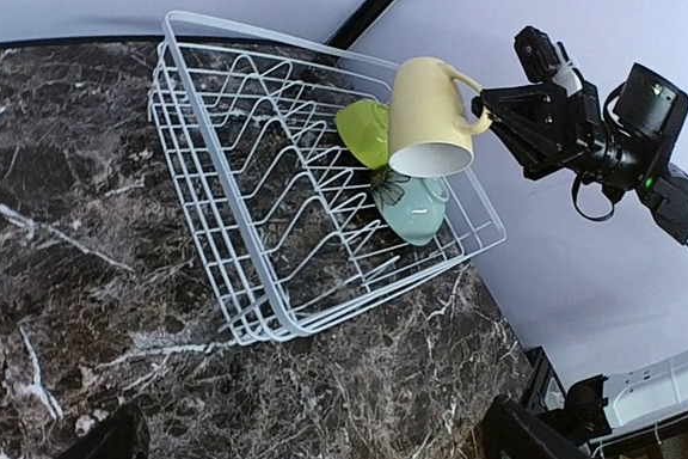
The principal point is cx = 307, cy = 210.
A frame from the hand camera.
What translation vector, in millimetres, points from the camera to the pale yellow mug? Axes: x right, y down, z forward.
Answer: 105, -68, 336
Measured from the gripper fingertips, where does the pale blue cup sit? Use millimetres and the camera axes x right, y down, z forward, and give x, y, z.
Answer: 125, -64, 413
